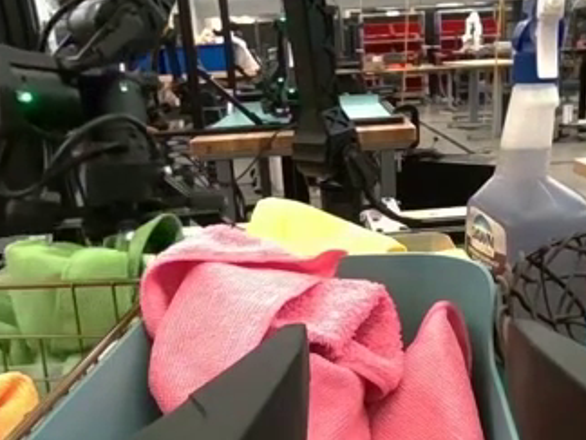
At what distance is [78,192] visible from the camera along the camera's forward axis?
52.3 cm

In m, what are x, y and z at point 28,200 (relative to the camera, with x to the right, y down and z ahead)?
(-0.219, -0.015, 0.514)

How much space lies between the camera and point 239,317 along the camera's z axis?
0.901ft

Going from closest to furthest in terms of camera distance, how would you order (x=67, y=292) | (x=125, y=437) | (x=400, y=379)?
(x=125, y=437), (x=400, y=379), (x=67, y=292)

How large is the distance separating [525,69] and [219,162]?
1848 mm

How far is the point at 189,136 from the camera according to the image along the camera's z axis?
2234mm

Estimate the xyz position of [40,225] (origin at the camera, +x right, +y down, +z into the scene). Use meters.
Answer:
(-0.212, 0.006, 0.520)

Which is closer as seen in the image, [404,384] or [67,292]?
[404,384]

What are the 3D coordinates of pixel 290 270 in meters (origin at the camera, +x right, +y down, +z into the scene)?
(-0.001, 0.029, 0.331)

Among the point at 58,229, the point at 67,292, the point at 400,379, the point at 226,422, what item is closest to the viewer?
the point at 226,422

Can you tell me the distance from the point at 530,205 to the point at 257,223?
0.749ft

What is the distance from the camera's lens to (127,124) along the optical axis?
51.8 centimetres

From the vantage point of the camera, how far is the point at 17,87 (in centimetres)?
48.9

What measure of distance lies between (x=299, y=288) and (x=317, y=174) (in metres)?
0.460

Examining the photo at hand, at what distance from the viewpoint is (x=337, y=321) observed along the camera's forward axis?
11.66 inches

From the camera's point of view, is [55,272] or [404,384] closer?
[404,384]

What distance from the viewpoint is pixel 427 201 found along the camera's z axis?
294.1 cm

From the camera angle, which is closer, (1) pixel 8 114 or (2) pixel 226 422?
(2) pixel 226 422

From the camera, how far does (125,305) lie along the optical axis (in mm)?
371

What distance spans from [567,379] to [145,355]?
25.3cm

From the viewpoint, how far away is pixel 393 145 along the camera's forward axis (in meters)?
2.128

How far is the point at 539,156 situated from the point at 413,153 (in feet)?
8.739

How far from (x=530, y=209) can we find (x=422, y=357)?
0.180m
